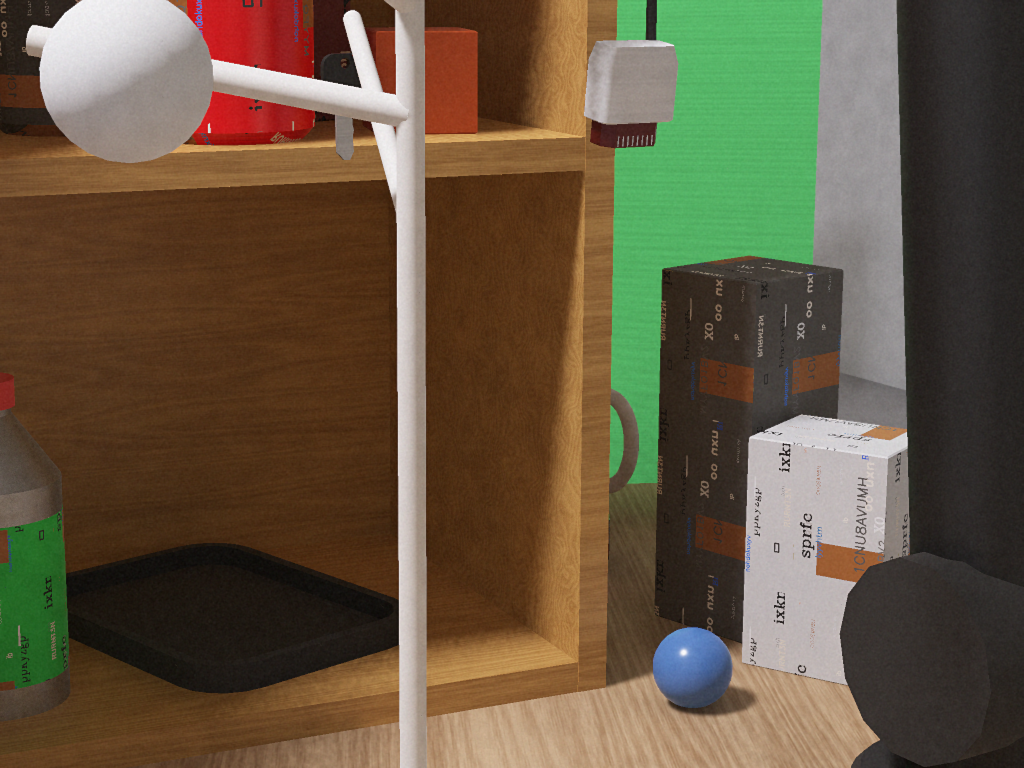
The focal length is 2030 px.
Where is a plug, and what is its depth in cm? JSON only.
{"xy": [630, 91], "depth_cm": 67.2}
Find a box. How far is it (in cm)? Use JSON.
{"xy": [722, 395], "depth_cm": 108.8}
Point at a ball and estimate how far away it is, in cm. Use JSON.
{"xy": [126, 78], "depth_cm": 48.7}
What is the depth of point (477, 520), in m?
1.13
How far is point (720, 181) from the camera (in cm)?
156.1
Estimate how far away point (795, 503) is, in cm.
103.8
